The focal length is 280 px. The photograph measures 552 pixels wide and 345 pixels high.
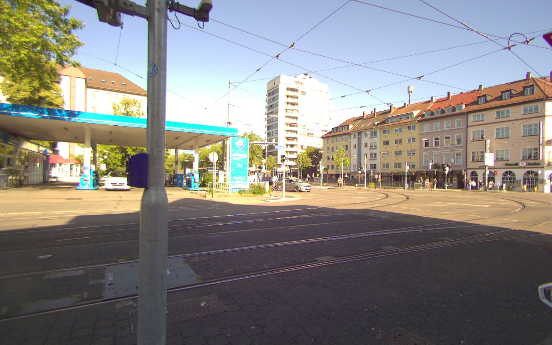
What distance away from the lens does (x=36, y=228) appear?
670cm

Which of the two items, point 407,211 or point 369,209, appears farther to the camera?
point 369,209

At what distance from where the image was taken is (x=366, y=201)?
1539 cm

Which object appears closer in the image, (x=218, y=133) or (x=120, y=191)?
(x=120, y=191)

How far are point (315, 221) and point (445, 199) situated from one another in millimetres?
12881

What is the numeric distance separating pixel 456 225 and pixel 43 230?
1079 cm

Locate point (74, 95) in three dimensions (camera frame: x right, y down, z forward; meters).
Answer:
(-34.79, -13.06, 48.41)

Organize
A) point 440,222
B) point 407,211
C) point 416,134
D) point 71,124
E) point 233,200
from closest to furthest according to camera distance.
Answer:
point 440,222, point 407,211, point 233,200, point 71,124, point 416,134

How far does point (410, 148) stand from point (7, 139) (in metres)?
67.3

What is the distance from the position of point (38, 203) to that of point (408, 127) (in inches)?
2771

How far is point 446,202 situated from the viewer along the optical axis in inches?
591

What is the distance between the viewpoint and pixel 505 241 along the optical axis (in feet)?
20.4

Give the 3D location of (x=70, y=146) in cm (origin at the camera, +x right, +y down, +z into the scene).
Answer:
(-3521, -466, 4812)

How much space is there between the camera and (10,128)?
23.8 m

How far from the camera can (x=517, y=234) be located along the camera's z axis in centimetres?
693

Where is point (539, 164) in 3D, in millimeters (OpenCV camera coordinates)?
(41854, -1644, 45311)

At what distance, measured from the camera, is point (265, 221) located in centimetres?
818

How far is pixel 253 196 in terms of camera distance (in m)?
18.4

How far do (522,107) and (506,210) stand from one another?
52219mm

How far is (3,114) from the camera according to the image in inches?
694

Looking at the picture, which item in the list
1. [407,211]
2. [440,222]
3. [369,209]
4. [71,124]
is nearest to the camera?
[440,222]

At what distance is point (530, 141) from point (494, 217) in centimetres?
5012
